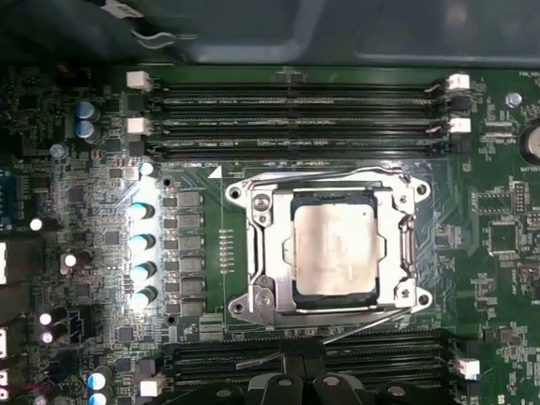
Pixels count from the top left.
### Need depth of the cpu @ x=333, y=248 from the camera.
Around 7.0 inches

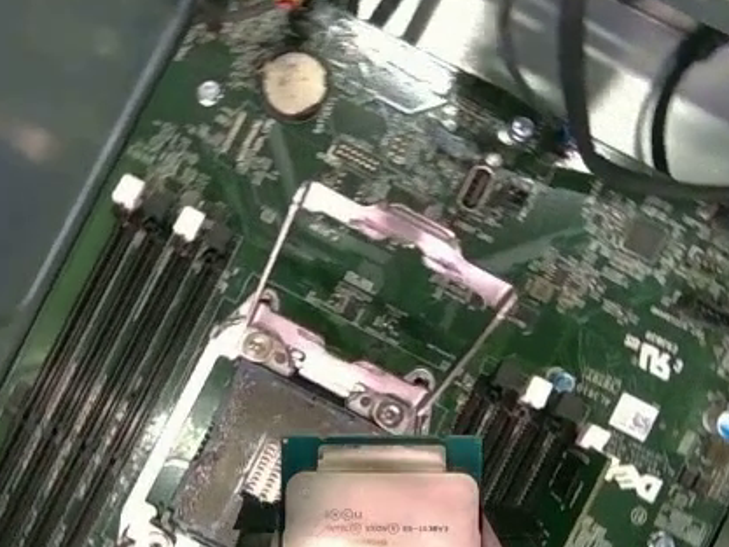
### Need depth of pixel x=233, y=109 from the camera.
Around 8.8 inches

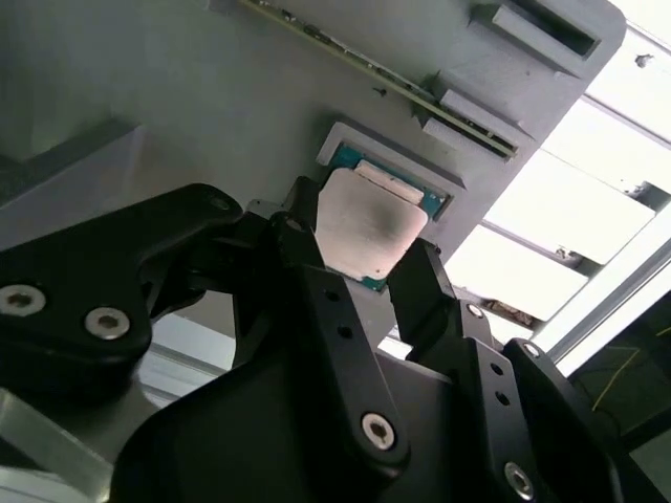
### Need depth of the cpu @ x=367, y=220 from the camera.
Around 6.5 inches

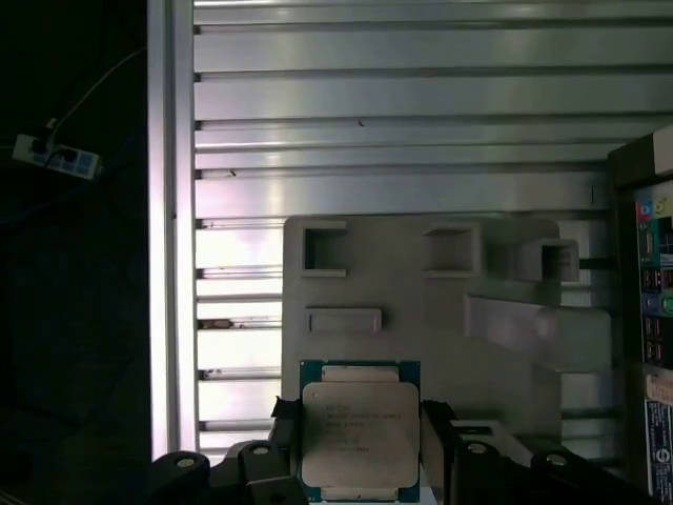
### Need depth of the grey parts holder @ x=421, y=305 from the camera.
Around 12.7 inches

